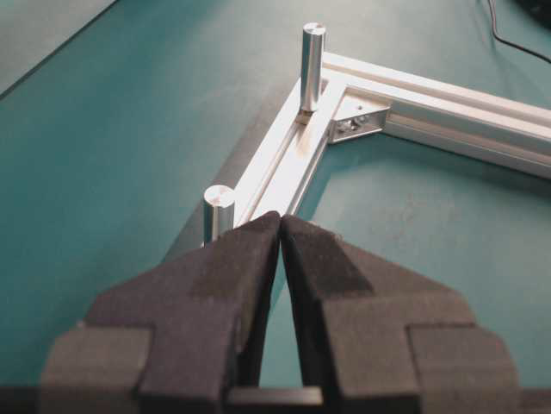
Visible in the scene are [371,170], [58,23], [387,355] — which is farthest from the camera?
[58,23]

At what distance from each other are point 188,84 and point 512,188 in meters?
0.230

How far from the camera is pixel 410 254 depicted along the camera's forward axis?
297mm

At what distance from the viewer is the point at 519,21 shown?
1.616 ft

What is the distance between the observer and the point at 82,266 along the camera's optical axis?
0.279 meters

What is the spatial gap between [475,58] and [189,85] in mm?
234

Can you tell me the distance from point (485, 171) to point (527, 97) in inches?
4.00

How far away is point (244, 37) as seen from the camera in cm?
44.6

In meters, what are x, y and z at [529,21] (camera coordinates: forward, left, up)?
(0.495, -0.240, 0.166)

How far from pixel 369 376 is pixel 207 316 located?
0.076ft

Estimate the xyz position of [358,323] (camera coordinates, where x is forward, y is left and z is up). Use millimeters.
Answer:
(74, -12, -16)

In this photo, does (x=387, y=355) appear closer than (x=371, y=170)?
Yes

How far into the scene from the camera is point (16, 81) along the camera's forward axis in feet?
1.262

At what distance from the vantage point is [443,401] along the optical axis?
0.063 meters

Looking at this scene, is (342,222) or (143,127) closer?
(342,222)

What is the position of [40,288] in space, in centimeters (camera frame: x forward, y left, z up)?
(26.8, 11.1, -4.2)

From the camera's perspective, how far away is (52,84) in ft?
1.266

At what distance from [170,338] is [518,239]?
28.5cm

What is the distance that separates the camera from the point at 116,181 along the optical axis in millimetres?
323

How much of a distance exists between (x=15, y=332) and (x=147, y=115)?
171 millimetres

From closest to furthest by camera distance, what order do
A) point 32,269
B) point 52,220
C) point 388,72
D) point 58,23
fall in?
point 32,269 → point 52,220 → point 388,72 → point 58,23

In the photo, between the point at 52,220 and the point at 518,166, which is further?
the point at 518,166

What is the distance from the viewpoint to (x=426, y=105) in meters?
0.348
